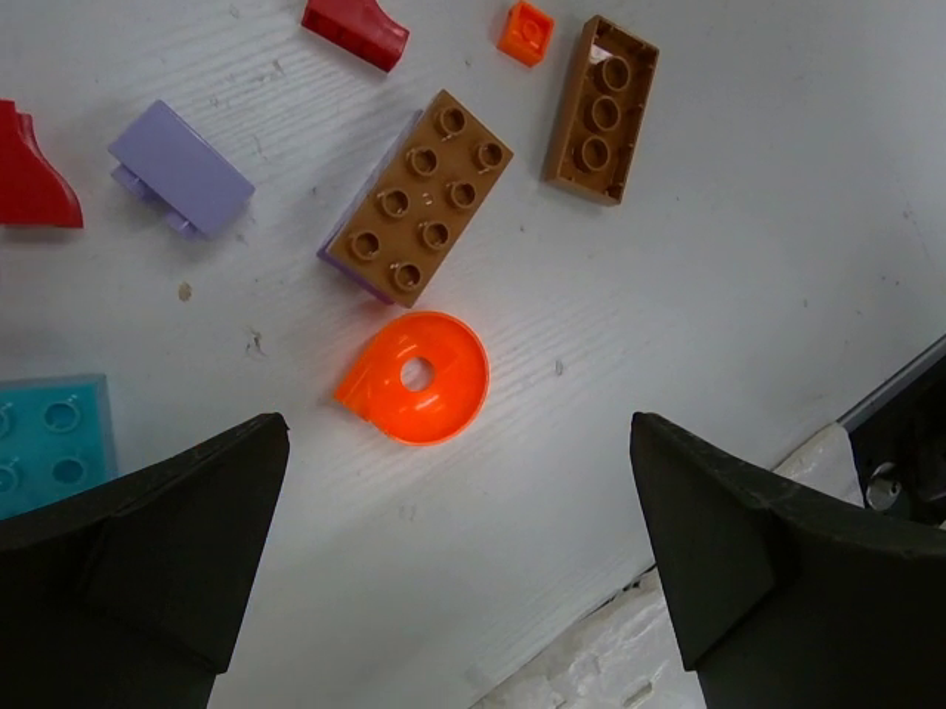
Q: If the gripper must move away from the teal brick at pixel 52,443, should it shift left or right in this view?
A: Right.
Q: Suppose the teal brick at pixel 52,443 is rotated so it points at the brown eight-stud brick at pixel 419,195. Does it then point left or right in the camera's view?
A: Right.
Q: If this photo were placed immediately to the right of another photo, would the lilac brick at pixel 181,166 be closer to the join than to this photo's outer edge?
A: Yes.
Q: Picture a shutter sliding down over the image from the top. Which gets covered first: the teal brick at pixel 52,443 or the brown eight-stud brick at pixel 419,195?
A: The brown eight-stud brick.
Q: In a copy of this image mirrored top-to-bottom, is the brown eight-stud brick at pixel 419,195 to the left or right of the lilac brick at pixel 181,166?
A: Right.
